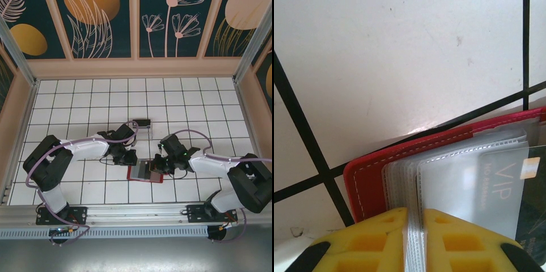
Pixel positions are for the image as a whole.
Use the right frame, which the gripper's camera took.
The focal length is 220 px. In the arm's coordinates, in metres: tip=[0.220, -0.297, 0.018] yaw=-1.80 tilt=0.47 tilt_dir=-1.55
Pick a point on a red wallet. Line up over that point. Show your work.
Red wallet: at (364, 181)
Spot straight below the gripper: (415, 218)
Error right in the picture ≈ -0.018 m
Error up in the picture ≈ 0.020 m
Picture right, in the arm's axes = (cos(yaw), sin(yaw)) = (cos(-1.80), sin(-1.80)) = (-0.227, -0.974)
Picture up, in the arm's axes = (-sin(yaw), cos(yaw)) = (0.974, -0.227)
Move = error right × picture right + error up × picture up = -0.018 × (-0.227, -0.974) + 0.020 × (0.974, -0.227) = (0.024, 0.013) m
Goal = tip + move = (0.220, -0.297) + (0.024, 0.013) = (0.244, -0.284) m
Distance to move = √(0.024² + 0.013²) = 0.027 m
Already lined up (within 0.02 m)? 0.027 ≥ 0.02, so no
